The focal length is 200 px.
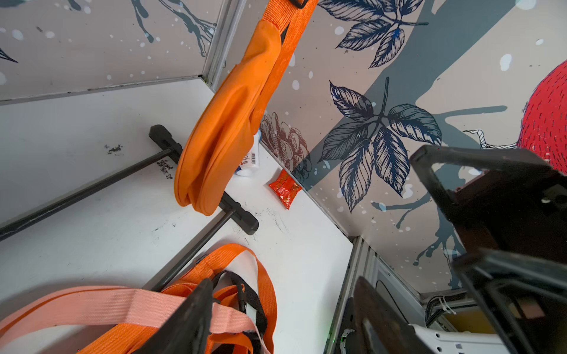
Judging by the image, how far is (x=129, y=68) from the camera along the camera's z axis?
0.493 metres

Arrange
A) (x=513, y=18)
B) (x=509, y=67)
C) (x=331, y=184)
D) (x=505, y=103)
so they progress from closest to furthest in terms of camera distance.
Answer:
(x=513, y=18), (x=509, y=67), (x=505, y=103), (x=331, y=184)

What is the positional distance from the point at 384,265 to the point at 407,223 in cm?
18.0

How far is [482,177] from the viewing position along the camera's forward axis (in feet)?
0.483

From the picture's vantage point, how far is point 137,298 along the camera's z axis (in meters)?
0.266

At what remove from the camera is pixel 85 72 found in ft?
1.396

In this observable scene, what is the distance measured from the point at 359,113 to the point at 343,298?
435 mm

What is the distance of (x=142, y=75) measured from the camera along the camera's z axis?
528mm

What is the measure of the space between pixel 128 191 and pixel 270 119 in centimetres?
42.6

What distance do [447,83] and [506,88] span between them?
3.38 inches

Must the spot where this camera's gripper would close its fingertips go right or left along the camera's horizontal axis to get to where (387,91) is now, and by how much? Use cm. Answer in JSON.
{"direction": "right", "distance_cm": 23.5}

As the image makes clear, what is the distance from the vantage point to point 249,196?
0.508m

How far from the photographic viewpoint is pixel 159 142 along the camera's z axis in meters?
0.440

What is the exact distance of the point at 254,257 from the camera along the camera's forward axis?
1.407 ft

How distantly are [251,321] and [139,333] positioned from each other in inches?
5.83

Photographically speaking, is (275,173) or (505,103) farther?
(275,173)

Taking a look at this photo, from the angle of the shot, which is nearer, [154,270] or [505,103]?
[154,270]

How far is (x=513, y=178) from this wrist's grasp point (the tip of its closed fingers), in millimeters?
164

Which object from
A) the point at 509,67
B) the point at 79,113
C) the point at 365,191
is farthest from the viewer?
the point at 365,191

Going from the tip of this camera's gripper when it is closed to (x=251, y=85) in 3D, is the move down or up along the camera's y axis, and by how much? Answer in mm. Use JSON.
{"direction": "up", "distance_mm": 130}

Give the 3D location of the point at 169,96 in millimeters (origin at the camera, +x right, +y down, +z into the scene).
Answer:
(-304, -195, 540)

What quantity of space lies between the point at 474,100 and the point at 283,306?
1.743ft

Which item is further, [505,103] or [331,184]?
[331,184]

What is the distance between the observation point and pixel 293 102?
0.580 m

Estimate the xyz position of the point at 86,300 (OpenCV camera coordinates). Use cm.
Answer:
(-25.0, 15.3, 25.4)

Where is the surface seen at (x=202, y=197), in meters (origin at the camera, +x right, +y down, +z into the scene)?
(-0.098, 0.028, 0.244)

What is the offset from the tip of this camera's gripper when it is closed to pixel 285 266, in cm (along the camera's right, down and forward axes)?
(0.8, 15.1, 36.5)
